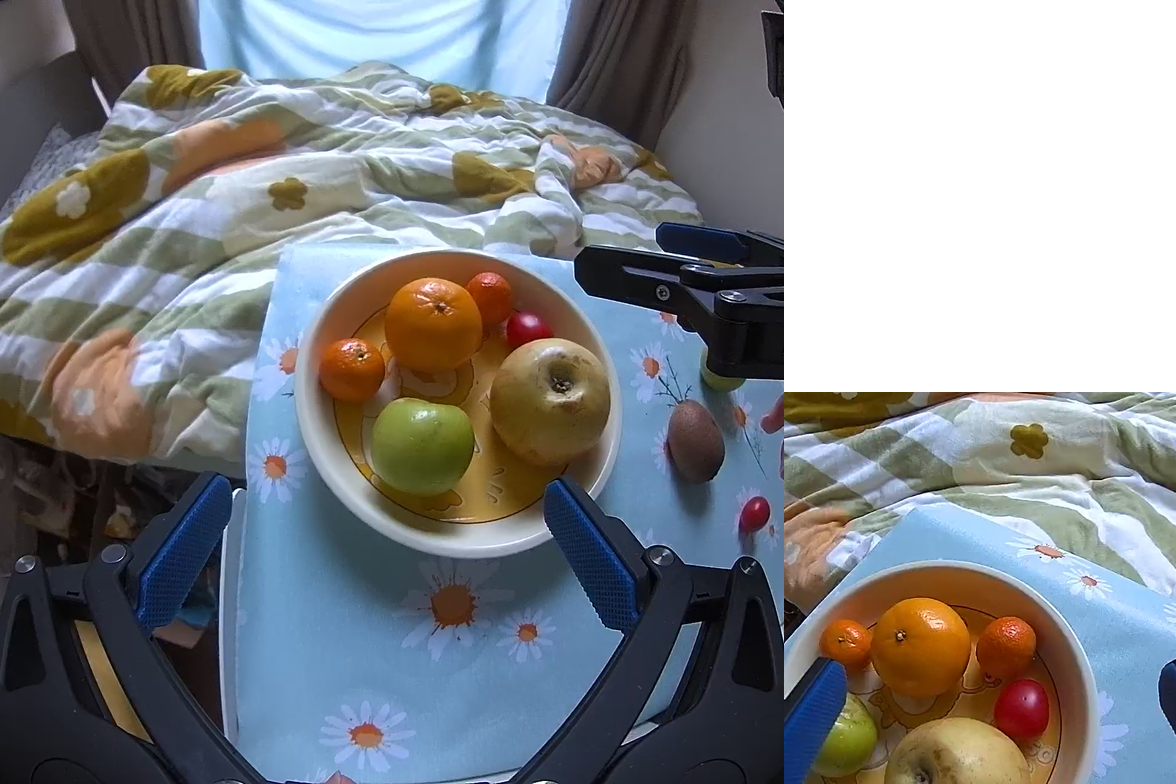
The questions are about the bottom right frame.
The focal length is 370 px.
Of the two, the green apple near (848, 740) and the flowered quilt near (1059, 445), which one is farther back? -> The flowered quilt
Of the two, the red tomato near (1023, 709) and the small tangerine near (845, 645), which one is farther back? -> The small tangerine
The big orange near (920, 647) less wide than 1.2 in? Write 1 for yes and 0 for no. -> 0
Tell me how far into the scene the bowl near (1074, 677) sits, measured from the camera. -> 0.191 m
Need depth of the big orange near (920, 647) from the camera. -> 0.190 m
